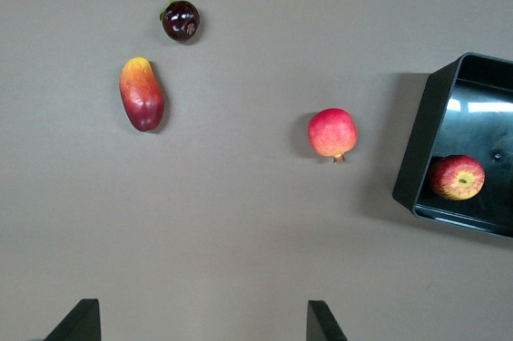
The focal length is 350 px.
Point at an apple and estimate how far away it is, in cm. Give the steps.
Position in the image: (457, 178)
Edge pixels: (454, 199), (459, 155)
Span in pixels = √((459 − 454)² + (199 − 155)²) = 44 px
Physical span ≈ 6.9 cm
Depth = focal length × physical span ÷ span in pixels = 350 × 6.9 ÷ 44 = 54.9 cm
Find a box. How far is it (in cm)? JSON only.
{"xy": [419, 160], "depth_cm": 54.1}
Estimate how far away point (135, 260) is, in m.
0.668
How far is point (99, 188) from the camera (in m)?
0.652
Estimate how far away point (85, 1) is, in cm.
60.3
